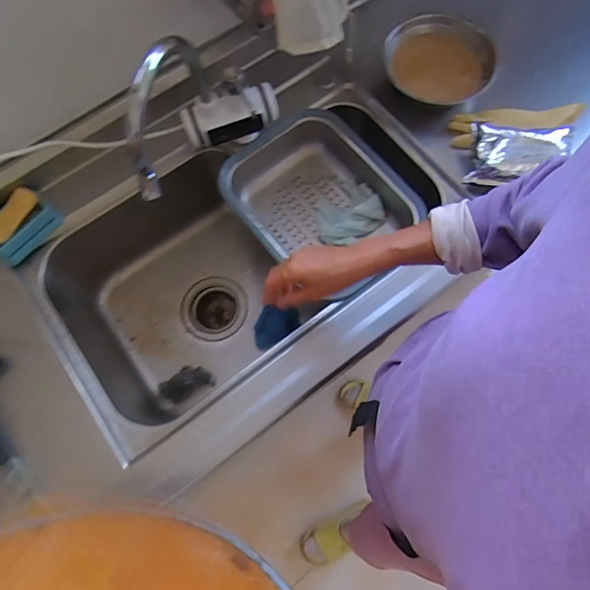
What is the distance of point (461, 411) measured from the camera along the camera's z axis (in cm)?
26.3

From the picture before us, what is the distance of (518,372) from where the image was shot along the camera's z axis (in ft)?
0.773

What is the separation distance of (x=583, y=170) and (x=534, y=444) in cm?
16.8

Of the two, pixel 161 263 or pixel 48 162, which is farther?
pixel 161 263

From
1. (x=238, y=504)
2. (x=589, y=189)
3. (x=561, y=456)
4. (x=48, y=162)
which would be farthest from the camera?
(x=238, y=504)

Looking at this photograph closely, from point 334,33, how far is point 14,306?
662 millimetres

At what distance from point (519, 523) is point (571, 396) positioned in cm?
7.5

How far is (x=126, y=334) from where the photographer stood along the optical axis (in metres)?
0.881

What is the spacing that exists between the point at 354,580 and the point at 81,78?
1423mm

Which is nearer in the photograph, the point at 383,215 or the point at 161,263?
the point at 383,215

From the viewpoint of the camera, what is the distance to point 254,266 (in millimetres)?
903

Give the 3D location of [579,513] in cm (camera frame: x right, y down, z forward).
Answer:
(13.2, 10.1, 19.6)

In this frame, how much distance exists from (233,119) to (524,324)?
58.3 centimetres

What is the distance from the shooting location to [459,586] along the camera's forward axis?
254 millimetres

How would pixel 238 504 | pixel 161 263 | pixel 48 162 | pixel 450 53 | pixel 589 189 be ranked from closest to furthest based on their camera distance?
1. pixel 589 189
2. pixel 48 162
3. pixel 450 53
4. pixel 161 263
5. pixel 238 504

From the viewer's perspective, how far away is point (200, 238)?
916mm

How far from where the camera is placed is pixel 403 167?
0.779 m

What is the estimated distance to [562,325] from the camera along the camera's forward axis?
222 mm

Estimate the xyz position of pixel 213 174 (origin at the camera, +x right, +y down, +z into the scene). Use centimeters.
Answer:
(-16.0, -23.8, 83.3)

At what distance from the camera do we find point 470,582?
24.5 centimetres

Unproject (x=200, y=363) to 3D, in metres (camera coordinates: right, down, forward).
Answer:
(-0.192, 0.140, 0.858)

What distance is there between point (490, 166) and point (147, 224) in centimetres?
67.1

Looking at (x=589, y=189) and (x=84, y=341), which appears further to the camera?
(x=84, y=341)
